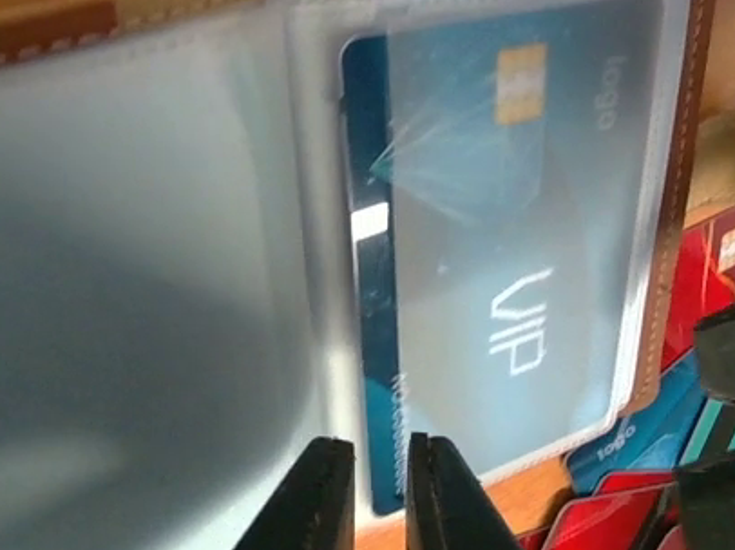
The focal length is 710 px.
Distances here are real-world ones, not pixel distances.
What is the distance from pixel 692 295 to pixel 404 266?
0.091m

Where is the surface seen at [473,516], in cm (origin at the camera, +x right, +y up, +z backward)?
(1.1, -2.4, -7.2)

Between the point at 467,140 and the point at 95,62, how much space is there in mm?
51

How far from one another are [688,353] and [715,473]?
94mm

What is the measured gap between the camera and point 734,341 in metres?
0.121

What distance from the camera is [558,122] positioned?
108mm

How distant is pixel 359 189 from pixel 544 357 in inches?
2.15

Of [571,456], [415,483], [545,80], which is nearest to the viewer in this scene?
[415,483]

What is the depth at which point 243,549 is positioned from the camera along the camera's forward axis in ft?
0.219

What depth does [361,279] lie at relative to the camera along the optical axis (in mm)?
104

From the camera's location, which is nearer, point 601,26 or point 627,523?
point 601,26

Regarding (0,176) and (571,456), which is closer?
(0,176)

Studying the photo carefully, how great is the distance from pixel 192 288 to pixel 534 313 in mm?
60

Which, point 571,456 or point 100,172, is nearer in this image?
point 100,172

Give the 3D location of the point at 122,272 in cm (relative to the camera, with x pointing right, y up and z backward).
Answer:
(-3.2, 0.0, -9.3)

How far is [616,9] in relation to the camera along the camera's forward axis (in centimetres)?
10.4

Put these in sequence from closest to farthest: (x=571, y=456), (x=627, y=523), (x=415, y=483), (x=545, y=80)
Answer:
(x=415, y=483)
(x=545, y=80)
(x=571, y=456)
(x=627, y=523)

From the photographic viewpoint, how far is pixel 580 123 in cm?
11.0

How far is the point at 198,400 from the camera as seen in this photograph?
108mm

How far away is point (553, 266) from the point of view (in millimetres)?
121

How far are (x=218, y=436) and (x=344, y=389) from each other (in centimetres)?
2.1

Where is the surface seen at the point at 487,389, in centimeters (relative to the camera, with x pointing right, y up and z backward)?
(2.2, -2.0, -12.8)

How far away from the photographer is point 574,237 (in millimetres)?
121
